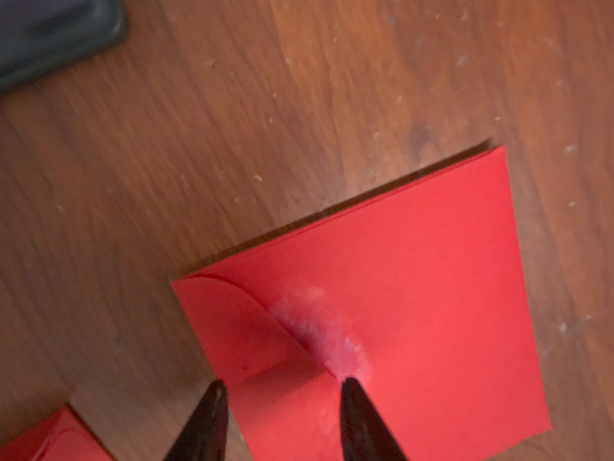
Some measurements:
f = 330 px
Q1. What is the distance between the camera and the red envelope at (386, 296)?
A1. 10.7 cm

Q2. Up or down, going by the wrist camera, to point the end effector at the red envelope at (386, 296)?
A2. Up

Q3. Tell me the sideways offset of the red envelope at (386, 296) relative to the end effector.
A3. Right 3.2 cm

